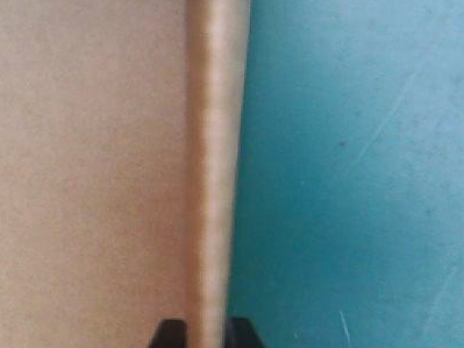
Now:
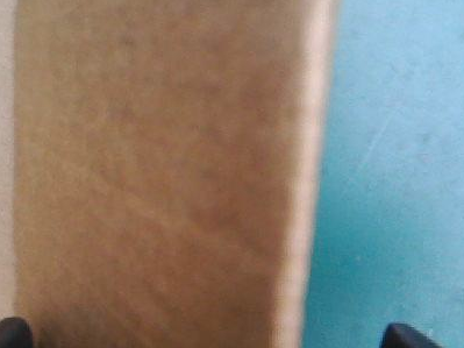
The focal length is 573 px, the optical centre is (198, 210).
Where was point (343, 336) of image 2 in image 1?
[372, 275]
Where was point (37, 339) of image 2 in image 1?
moved
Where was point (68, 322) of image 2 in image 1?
moved
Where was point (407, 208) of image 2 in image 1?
[439, 149]
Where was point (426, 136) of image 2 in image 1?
[460, 78]
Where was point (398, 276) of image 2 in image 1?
[428, 216]
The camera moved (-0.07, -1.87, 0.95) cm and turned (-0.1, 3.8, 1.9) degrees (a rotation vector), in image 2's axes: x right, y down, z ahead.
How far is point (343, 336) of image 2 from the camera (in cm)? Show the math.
Match in image 1: (372, 275)
Lens distortion: small
Corrected for the turn = (372, 275) rotated by (0.1, -3.8, -1.9) degrees = (333, 268)
Parallax in y = 268 - 336 = -68 px
Pixels from centre = 268 - 210 = 58 px
Depth = (focal length × move down - pixels from centre × move ahead) / parallax = (573 × (-1.87) - 58 × 0.95) / (-68) = (-1071.51 - 55.1) / (-68) = -1126.61 / (-68) = 16.6 cm
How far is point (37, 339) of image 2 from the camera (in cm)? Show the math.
Match in image 1: it moved, so can't triangulate
Depth by eye ≈ 14.1 cm
